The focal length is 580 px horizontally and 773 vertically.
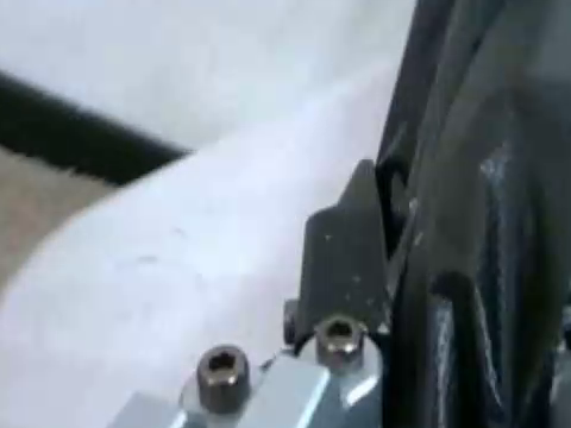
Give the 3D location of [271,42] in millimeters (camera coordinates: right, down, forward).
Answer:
(-13, -147, 667)

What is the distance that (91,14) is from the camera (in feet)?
1.935

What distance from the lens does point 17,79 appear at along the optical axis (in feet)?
1.981

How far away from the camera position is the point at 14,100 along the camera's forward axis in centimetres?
59.5

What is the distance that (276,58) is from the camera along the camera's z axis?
0.675m

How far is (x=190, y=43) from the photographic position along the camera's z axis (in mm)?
638

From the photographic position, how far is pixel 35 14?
0.578 m

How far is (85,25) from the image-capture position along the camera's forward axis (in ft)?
1.948

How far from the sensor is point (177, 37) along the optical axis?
0.631m

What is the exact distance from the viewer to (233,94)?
658mm
